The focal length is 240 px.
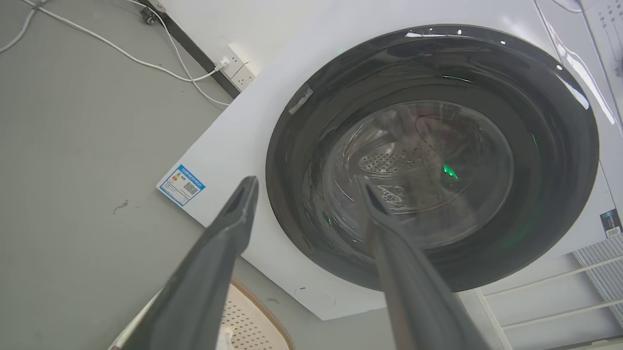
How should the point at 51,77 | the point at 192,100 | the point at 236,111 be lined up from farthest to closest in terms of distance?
the point at 192,100
the point at 51,77
the point at 236,111

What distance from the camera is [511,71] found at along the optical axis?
28.7 cm

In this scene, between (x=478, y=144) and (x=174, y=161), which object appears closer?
(x=478, y=144)

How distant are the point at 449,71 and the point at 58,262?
0.686 m

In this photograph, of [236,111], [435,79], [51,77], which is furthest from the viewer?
[51,77]

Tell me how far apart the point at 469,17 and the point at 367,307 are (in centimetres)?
65.0

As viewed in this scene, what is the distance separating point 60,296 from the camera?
367 mm

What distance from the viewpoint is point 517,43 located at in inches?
10.92

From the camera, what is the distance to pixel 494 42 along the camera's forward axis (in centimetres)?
27.9

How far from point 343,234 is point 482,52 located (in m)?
0.371

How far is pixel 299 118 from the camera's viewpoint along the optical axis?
0.369 meters

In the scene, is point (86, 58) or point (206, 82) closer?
point (86, 58)

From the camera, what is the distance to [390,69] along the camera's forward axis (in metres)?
0.317

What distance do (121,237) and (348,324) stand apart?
2.425ft

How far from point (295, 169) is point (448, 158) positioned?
271 mm

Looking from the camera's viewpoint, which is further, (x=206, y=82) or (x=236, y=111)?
(x=206, y=82)

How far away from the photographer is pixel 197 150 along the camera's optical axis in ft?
1.554

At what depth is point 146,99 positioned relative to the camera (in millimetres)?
718

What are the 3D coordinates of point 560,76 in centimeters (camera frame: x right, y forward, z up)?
(31.2, 28.2, 11.2)

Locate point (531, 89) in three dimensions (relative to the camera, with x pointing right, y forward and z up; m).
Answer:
(0.278, 0.291, 0.097)

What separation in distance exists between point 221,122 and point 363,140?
0.845ft

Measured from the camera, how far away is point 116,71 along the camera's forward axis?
2.257ft

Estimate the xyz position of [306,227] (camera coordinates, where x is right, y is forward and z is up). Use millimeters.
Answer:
(-8, 472, -121)
